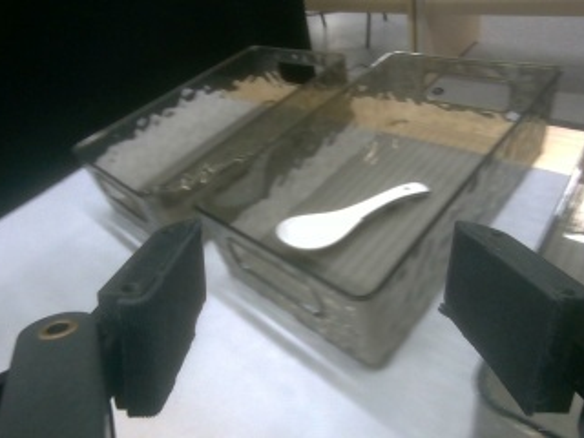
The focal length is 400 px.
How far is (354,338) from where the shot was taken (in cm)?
22.3

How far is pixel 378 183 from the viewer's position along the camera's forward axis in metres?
0.36

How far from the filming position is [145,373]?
67 millimetres

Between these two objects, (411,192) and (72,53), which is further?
(72,53)

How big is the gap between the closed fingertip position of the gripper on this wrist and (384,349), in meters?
0.14

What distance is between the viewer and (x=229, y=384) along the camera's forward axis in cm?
25.5

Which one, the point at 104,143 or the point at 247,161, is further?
the point at 104,143

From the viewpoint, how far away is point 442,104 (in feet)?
1.27

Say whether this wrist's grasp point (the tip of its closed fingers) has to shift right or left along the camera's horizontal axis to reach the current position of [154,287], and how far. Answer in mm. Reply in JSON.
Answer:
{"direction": "left", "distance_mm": 32}

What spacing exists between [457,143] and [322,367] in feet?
0.84

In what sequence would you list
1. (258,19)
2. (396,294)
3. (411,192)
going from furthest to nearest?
(258,19) → (411,192) → (396,294)

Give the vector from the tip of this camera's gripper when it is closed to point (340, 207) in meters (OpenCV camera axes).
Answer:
(0.035, -0.017, 0.242)

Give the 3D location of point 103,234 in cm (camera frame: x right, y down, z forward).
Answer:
(-19.3, 1.6, 40.4)

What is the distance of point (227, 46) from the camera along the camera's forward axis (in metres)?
1.26

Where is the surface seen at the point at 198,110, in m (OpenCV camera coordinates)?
(-0.113, -0.131, 0.478)

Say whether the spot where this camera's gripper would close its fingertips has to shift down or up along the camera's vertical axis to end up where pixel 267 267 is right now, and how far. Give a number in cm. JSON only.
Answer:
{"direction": "down", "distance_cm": 2.4}

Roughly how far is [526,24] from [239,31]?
122.4 cm

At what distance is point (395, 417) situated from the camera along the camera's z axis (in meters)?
0.22

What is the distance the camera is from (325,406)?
232 millimetres

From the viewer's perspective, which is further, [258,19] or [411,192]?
[258,19]

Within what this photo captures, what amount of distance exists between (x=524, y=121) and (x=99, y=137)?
376 millimetres

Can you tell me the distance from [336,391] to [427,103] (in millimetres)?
294

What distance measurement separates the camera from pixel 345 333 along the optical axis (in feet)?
0.74

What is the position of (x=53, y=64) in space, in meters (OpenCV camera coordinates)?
(-0.573, -0.371, 0.944)

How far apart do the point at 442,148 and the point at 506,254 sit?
0.33 metres

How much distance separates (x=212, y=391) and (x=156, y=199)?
14.7 centimetres

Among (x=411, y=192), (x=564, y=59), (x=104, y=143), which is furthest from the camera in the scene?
(x=564, y=59)
